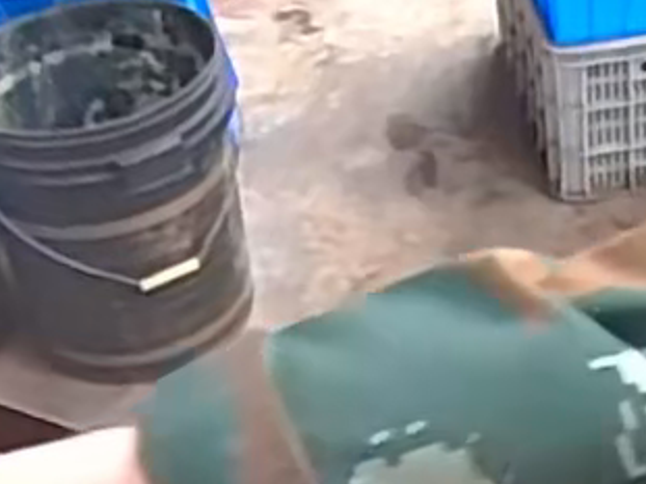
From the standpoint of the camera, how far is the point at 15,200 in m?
1.730

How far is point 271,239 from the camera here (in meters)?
2.262

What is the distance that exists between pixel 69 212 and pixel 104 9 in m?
0.383

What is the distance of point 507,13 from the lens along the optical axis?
7.897ft

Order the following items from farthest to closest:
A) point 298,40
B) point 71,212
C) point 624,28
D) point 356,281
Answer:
point 298,40, point 356,281, point 624,28, point 71,212

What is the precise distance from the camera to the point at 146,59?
79.57 inches

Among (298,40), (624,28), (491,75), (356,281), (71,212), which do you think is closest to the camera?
(71,212)

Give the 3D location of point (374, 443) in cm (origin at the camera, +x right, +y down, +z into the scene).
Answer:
(1.1, 4.4, 29.1)

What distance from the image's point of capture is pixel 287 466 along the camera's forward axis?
29.4cm

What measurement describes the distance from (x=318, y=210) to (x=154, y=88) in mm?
353

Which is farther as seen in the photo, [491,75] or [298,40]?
[298,40]

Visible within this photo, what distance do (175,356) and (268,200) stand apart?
450mm

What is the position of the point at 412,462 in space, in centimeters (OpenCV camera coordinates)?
(1.9, 4.8, 28.9)

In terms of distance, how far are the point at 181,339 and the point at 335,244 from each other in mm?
365

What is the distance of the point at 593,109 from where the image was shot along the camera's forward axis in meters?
2.025

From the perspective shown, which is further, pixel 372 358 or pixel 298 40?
pixel 298 40

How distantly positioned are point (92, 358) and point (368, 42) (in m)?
1.009

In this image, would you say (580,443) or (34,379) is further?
(34,379)

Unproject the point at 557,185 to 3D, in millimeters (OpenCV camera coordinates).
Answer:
(380, -90, 2123)

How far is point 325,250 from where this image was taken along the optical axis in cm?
217.8

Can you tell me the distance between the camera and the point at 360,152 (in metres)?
2.322

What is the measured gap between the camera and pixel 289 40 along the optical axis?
2.780 meters

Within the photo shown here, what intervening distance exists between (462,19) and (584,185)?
692 mm
